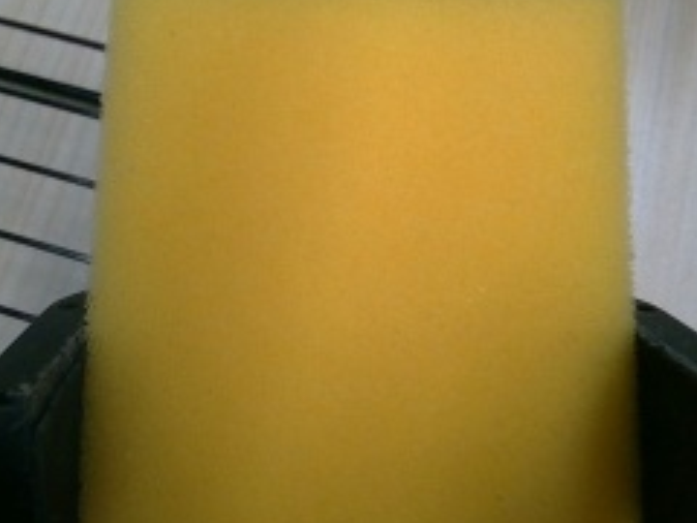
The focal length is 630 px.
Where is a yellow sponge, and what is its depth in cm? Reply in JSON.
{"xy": [361, 387], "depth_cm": 7.4}
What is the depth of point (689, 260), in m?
0.183
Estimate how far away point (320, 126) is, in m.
0.074
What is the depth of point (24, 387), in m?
0.067
